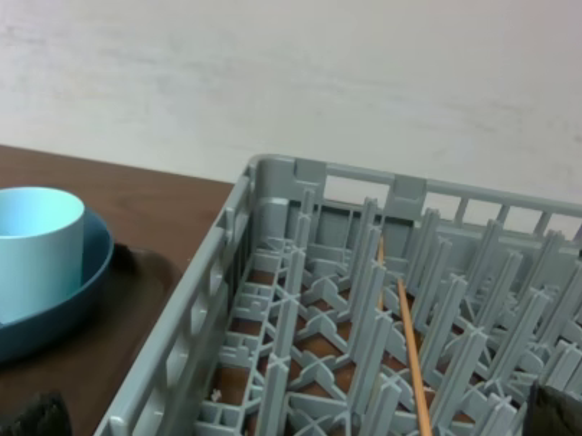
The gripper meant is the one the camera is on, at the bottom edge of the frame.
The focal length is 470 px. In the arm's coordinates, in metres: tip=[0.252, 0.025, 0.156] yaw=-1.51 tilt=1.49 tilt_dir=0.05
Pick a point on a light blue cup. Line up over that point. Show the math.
Light blue cup: at (20, 223)
Spot straight below the gripper: below the image
Offset right in the image ≈ -0.187 m
Offset up in the image ≈ 0.238 m
Image right, in the arm's axes = (cos(yaw), sin(yaw)) = (cos(-1.51), sin(-1.51)) = (0.061, -0.998)
Image up, in the arm's axes = (-sin(yaw), cos(yaw)) = (0.998, 0.061)
Move = offset right × image right + offset up × image up = -0.187 × (0.061, -0.998) + 0.238 × (0.998, 0.061) = (0.226, 0.201) m
Goal = tip + move = (0.252, 0.025) + (0.226, 0.201) = (0.478, 0.226) m
Distance to move = √(0.226² + 0.201²) = 0.302 m
Lined up before the move (within 0.02 m)? 0.302 ≥ 0.02, so no
